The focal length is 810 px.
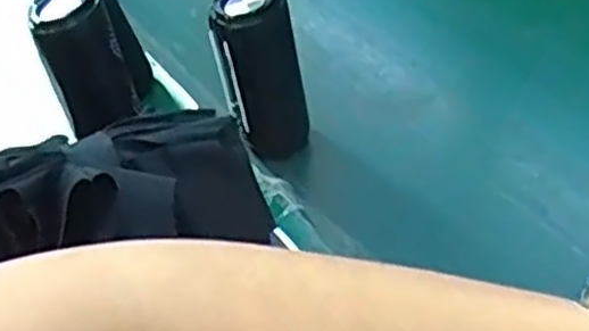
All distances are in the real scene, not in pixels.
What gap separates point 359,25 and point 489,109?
193 mm

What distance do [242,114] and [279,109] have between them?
0.101 feet

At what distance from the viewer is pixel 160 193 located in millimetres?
430

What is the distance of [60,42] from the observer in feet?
1.965

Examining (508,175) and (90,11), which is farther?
(508,175)

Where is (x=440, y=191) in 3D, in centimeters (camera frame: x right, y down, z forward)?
(12.2, 2.2, 68.0)

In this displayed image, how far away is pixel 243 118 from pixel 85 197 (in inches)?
10.70

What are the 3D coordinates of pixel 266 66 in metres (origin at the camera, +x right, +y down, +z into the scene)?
(-0.022, -0.079, 0.644)

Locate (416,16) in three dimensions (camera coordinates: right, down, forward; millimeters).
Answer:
(129, -158, 861)

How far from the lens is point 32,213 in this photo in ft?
1.318

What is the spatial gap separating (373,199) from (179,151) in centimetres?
27.1

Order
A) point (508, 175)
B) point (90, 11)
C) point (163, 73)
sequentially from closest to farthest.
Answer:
point (90, 11), point (508, 175), point (163, 73)

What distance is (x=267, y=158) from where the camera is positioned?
2.261 ft

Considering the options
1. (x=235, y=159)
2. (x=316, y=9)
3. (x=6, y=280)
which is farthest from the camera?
(x=316, y=9)

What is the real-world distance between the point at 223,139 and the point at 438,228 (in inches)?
10.55

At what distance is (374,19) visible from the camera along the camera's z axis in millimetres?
861

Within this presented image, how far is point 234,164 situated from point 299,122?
224 millimetres

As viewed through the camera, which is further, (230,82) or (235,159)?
(230,82)

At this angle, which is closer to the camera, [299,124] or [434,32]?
[299,124]

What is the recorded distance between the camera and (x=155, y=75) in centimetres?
75.7

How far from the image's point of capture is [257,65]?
0.640 meters

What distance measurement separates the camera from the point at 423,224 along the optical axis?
0.671 m

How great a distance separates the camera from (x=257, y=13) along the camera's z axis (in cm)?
61.1
